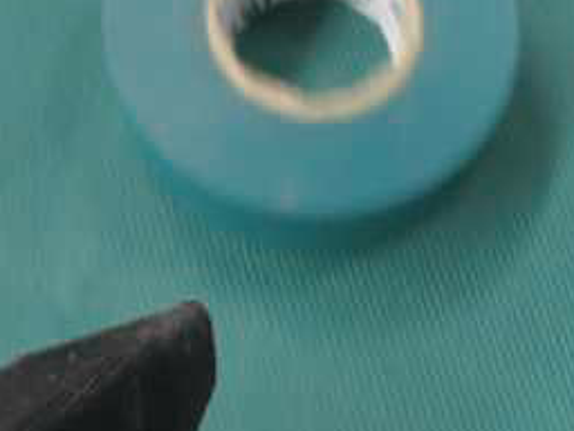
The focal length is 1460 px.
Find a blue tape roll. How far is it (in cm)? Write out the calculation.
Position in the image: (276, 176)
Endpoints: (106, 44), (516, 44)
Span in the image = 516 - 106 = 410 px
Real span: about 7.1 cm
Depth = focal length * real span / span in the image = 1460 * 7.1 / 410 = 25.3 cm
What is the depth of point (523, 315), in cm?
25.9
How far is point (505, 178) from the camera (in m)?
0.269
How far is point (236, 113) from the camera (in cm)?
24.6
